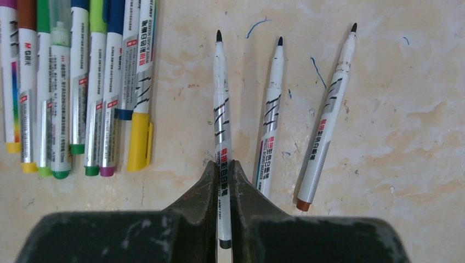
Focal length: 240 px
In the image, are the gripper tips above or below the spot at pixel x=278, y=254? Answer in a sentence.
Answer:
The gripper tips appear above the spot at pixel x=278, y=254 in the image.
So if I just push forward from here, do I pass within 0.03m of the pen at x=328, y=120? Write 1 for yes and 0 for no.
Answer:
0
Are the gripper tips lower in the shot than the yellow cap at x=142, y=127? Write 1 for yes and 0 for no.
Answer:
1.
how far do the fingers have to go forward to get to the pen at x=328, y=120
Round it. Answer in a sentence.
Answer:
In the gripper's forward direction, the gap from the tips to the pen at x=328, y=120 measures 0.03m.
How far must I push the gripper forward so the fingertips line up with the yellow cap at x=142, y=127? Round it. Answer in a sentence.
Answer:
The axial distance from the jaws to the yellow cap at x=142, y=127 is 0.03m.
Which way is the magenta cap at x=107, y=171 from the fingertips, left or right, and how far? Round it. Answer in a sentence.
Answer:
With respect to the gripper tips, the lateral displacement of the magenta cap at x=107, y=171 is 0.09m to the left.
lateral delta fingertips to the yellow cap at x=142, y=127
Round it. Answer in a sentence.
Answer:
The left/right displacement of the yellow cap at x=142, y=127 relative to the tool tip is 0.06m to the left.
